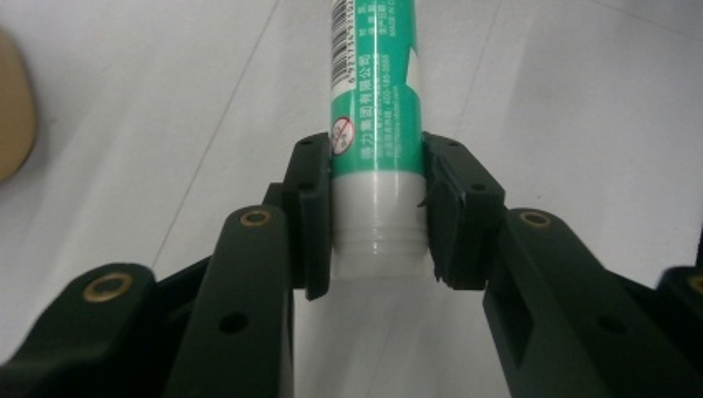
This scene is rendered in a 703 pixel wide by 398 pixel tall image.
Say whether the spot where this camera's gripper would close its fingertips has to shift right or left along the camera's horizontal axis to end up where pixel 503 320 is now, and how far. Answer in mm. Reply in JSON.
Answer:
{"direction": "right", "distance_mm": 26}

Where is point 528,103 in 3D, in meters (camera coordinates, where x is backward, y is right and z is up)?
(-0.153, 0.076, 0.041)

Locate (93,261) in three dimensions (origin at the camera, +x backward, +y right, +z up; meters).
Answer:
(-0.134, -0.097, -0.023)

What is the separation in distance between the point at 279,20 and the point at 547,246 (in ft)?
0.459

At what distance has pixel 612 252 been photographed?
144 millimetres

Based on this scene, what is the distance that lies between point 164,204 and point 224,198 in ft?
0.075

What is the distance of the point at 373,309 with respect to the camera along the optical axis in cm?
13.6

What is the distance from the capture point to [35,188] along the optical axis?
0.137 m

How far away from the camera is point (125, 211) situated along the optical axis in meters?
0.138

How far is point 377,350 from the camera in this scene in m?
0.134

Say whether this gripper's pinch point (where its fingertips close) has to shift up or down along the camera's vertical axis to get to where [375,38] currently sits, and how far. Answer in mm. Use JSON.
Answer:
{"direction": "up", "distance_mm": 34}

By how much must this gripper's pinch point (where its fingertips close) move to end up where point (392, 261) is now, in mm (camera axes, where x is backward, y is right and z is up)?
(21, 5, -20)

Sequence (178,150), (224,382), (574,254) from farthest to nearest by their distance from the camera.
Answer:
(178,150) > (574,254) > (224,382)

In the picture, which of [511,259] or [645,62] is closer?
[511,259]

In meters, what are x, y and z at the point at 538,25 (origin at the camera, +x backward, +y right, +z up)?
(-0.160, 0.083, 0.078)

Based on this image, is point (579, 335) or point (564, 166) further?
point (564, 166)

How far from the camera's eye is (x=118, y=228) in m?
0.136

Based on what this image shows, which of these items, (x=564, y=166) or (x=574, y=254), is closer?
(x=574, y=254)

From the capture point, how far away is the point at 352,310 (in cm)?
13.6

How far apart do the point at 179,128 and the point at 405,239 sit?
10.7 cm

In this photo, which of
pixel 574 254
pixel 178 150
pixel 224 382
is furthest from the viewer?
pixel 178 150

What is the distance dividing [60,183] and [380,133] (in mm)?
131

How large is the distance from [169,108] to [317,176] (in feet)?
0.313

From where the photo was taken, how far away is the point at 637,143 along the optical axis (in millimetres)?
153

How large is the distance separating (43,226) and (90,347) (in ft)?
0.395

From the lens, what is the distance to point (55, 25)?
149 mm

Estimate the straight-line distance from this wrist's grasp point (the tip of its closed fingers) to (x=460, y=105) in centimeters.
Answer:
7.0
